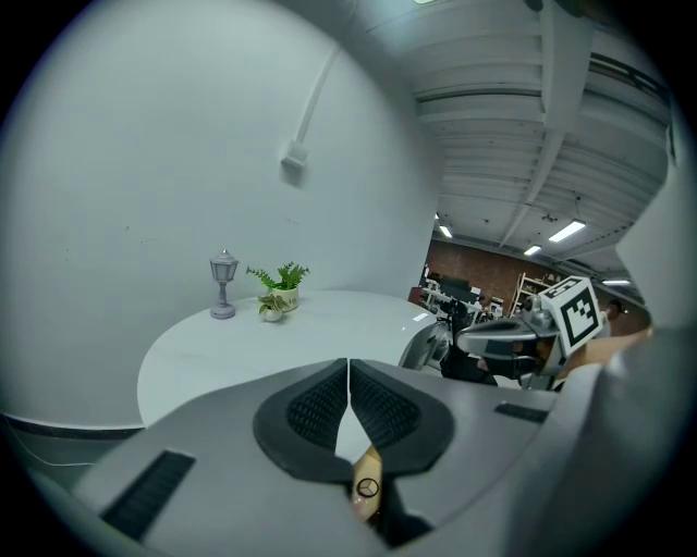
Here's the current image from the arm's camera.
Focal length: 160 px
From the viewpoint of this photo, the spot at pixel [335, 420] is 8.6 cm away.
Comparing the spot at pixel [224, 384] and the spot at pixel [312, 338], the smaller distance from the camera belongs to the spot at pixel [224, 384].
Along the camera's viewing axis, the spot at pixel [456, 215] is 378.6 cm out.
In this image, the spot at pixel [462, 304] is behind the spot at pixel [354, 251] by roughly 38.1 cm.
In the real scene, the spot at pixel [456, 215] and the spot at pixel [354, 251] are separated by 425.3 cm, point to point.
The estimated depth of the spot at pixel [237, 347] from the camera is 32.2 cm.
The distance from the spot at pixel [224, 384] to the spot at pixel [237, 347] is 11.1 cm.
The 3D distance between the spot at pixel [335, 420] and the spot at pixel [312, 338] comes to 37.5 cm.
